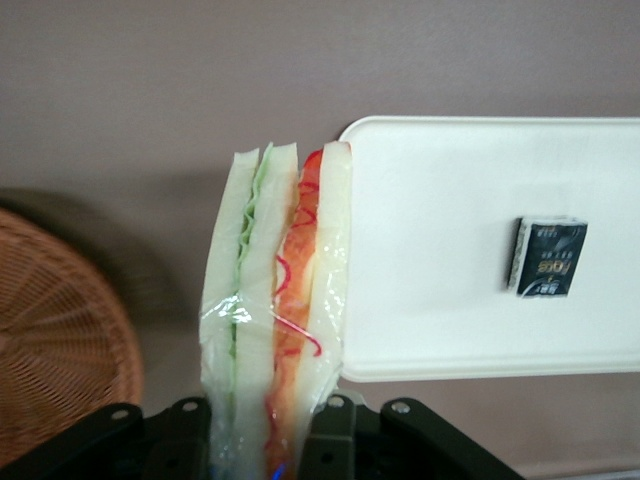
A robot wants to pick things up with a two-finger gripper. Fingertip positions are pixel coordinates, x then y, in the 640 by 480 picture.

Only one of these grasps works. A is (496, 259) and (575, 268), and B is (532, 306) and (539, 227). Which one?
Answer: A

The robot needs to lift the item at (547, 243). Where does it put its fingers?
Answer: [[491, 269], [579, 264]]

